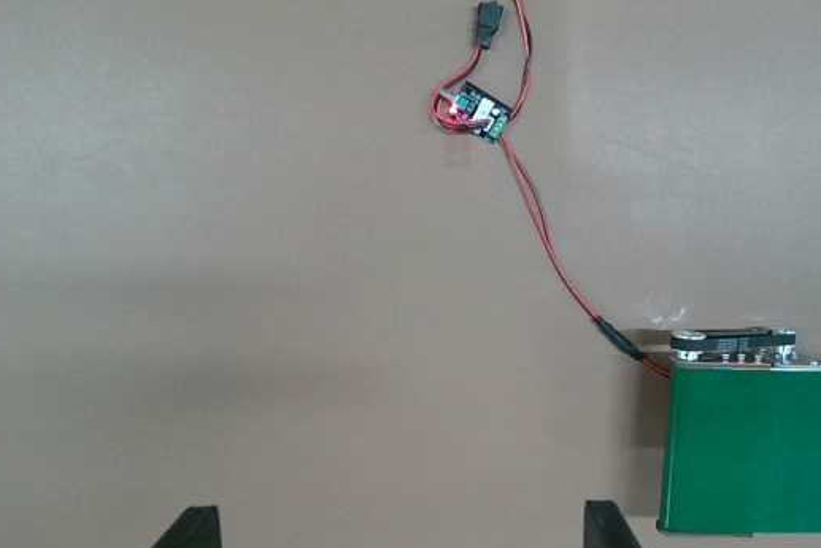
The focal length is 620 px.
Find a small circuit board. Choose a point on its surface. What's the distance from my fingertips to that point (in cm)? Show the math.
Where the fingertips would meet: pixel (406, 517), depth ≈ 16.4 cm
Small circuit board: pixel (474, 104), depth ≈ 54.2 cm
Ahead = object depth - fingertip depth = 54.2 - 16.4 = 37.8 cm
Right of the fingertips ≈ 3.6 cm
Down from the fingertips ≈ -22.2 cm
Total distance = √(ahead² + right² + down²) = √(37.8² + 3.6² + (-22.2)²) = 44.0 cm
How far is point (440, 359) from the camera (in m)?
0.58
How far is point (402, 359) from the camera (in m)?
0.58
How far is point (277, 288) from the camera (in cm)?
56.9
